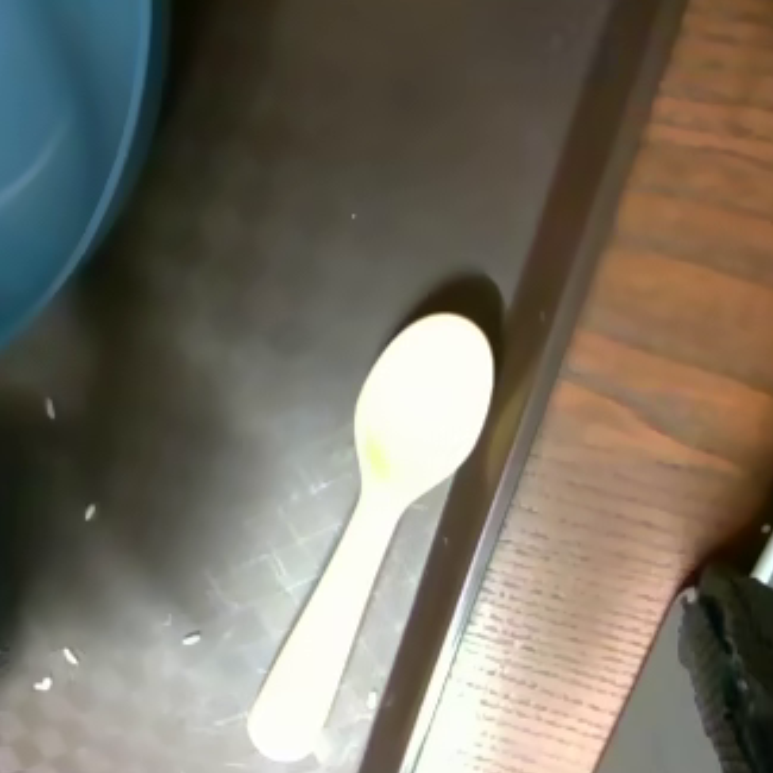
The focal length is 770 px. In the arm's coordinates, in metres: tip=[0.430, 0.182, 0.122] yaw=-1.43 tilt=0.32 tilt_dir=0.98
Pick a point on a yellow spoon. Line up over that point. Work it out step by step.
Yellow spoon: pixel (426, 391)
Spot straight below the gripper: (412, 395)
Error right in the image ≈ 0.004 m
Error up in the image ≈ 0.001 m
Image right, in the arm's axes = (cos(yaw), sin(yaw)) = (cos(-1.43), sin(-1.43)) = (0.140, -0.990)
Image up, in the arm's axes = (-sin(yaw), cos(yaw)) = (0.990, 0.140)
Move = error right · image right + error up · image up = 0.004 · (0.140, -0.990) + 0.001 · (0.990, 0.140) = (0.002, -0.004) m
Target = tip + move = (0.430, 0.182) + (0.002, -0.004) = (0.432, 0.178) m
Distance to move = √(0.002² + (-0.004)²) = 0.004 m
Already lined up (within 0.02 m)? 0.004 < 0.02, so yes
